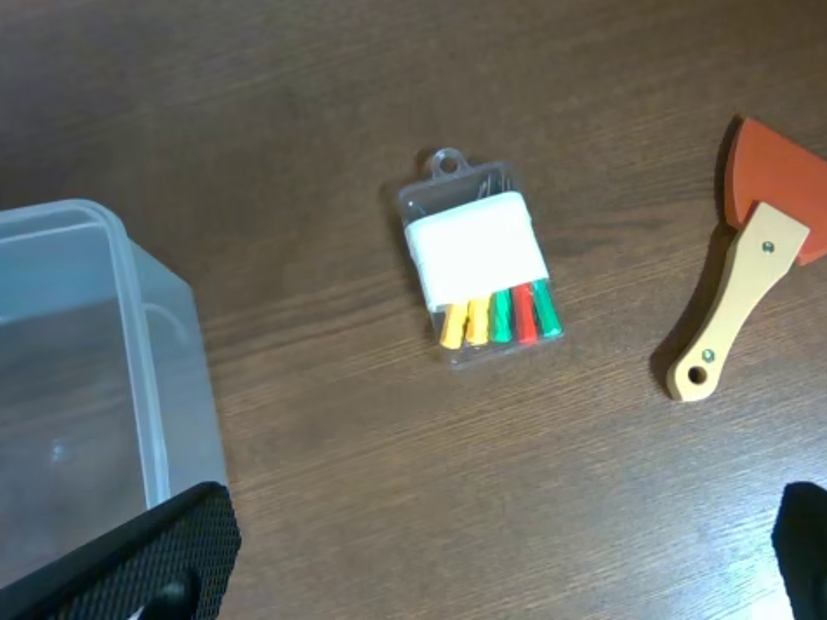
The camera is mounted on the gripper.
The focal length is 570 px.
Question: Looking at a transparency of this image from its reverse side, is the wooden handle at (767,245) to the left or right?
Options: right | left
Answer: left

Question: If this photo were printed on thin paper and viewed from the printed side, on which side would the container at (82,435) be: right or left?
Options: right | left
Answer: left

